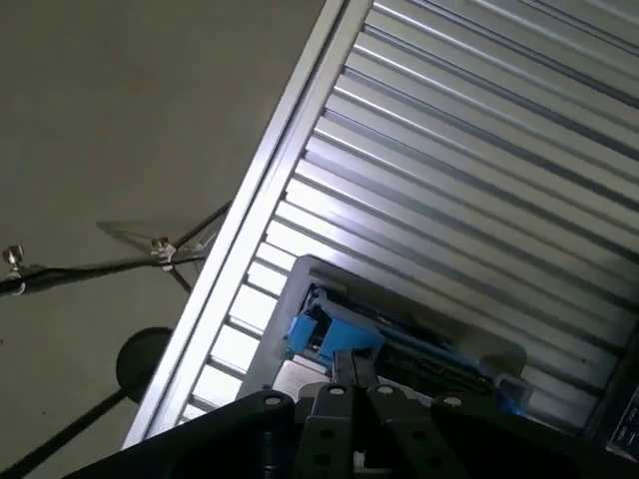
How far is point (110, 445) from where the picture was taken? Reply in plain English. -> Point (110, 445) lies at roughly 1151 mm from the camera.
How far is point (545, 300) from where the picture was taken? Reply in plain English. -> Point (545, 300) lies at roughly 345 mm from the camera.
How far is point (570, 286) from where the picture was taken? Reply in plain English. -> Point (570, 286) lies at roughly 345 mm from the camera.
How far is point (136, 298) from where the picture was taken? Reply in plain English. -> Point (136, 298) lies at roughly 1149 mm from the camera.
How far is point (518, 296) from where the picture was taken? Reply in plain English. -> Point (518, 296) lies at roughly 345 mm from the camera.
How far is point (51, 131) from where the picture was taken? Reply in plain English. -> Point (51, 131) lies at roughly 1171 mm from the camera.
